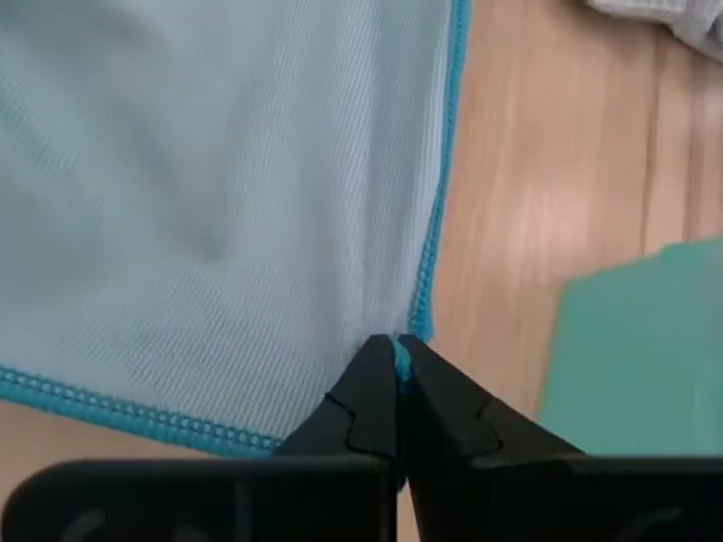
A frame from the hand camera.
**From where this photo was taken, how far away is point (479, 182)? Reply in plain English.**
In this image, the depth of point (479, 182) is roughly 8.7 inches.

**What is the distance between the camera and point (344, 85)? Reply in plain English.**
Point (344, 85) sits 6.8 inches from the camera.

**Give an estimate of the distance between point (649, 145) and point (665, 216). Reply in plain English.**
Between point (649, 145) and point (665, 216), the distance is 1.8 inches.

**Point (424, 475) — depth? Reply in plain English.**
The range from the camera to point (424, 475) is 3.1 inches.

